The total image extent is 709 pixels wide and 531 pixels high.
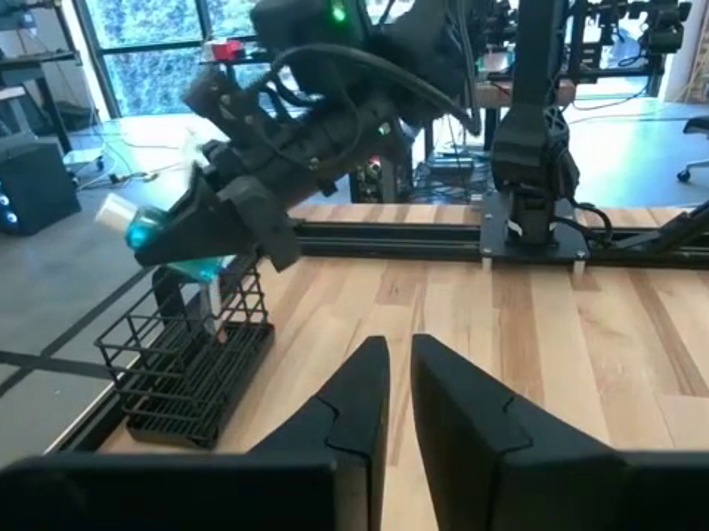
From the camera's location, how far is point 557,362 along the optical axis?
1.403 ft

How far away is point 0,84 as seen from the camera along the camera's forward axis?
3.433 metres

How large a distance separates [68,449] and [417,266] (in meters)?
0.409

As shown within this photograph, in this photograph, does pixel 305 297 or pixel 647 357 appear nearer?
pixel 647 357

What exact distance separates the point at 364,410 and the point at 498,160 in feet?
1.710

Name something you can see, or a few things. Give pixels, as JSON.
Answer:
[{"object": "toothbrushing station", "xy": [188, 363]}]

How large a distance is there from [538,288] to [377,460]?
20.11 inches

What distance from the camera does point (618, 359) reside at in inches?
16.60

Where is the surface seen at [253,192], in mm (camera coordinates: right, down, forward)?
(-68, -49, 325)

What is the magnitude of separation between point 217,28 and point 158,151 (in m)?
1.311

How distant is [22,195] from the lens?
3.097 m

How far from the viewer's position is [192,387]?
421 millimetres

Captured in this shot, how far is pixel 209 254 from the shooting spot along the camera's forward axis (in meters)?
0.341

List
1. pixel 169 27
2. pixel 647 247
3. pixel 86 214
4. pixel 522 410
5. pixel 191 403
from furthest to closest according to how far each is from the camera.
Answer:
pixel 169 27 > pixel 86 214 > pixel 647 247 > pixel 191 403 > pixel 522 410

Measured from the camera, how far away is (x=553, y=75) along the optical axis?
0.501 m

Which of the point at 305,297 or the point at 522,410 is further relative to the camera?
the point at 305,297

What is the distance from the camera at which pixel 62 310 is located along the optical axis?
7.454ft

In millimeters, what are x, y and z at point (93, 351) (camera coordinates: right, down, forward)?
(-1064, 353, 1945)
